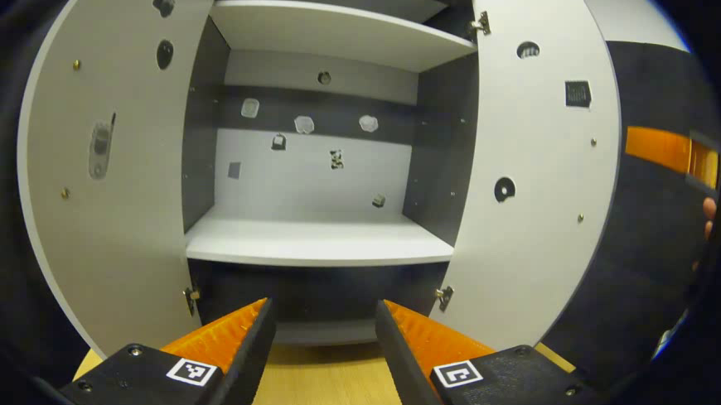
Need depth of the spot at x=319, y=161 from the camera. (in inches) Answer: approximately 24.4 in
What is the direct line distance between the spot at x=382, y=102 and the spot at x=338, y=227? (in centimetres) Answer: approximately 36.4 cm
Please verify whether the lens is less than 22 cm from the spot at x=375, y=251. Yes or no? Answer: no
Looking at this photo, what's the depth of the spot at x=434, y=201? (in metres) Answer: approximately 0.546 m
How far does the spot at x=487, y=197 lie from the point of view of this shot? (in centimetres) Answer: approximately 37.9 cm
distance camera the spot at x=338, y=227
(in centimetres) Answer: approximately 52.4 cm
